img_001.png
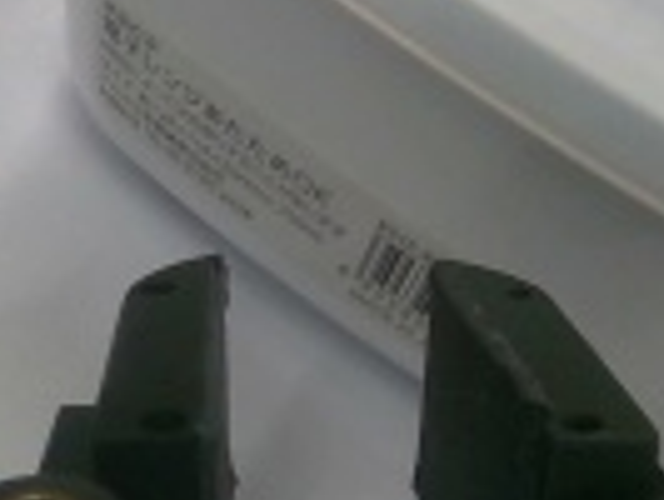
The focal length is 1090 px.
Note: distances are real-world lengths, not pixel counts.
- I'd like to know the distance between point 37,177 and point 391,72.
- Approx. 69 mm
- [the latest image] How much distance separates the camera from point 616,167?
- Approx. 87 mm
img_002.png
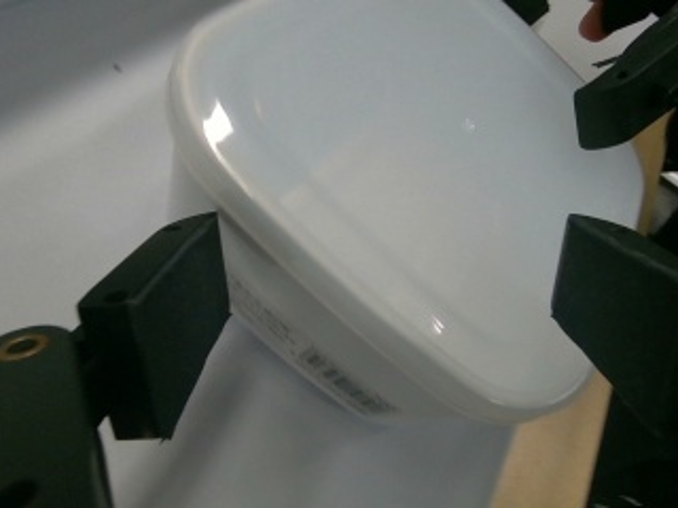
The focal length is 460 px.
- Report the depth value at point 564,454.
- Approx. 160 mm
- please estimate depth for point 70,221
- Approx. 143 mm
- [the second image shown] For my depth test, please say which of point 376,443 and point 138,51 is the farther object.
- Point 138,51
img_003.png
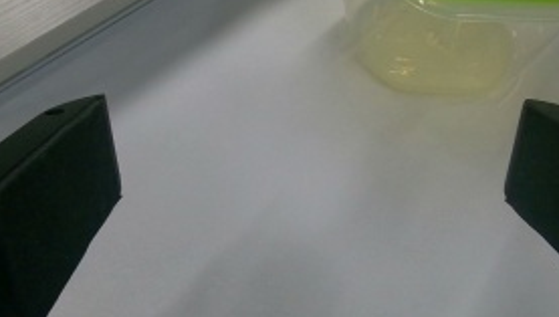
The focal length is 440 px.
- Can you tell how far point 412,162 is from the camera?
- Approx. 160 mm
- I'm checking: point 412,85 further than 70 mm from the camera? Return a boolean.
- True
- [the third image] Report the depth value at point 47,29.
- Approx. 180 mm
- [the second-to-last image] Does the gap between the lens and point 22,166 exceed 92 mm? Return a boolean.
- True
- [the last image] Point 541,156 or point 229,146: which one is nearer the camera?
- Point 541,156
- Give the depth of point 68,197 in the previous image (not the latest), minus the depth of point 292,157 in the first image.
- 27 mm
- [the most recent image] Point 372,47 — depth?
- Approx. 191 mm
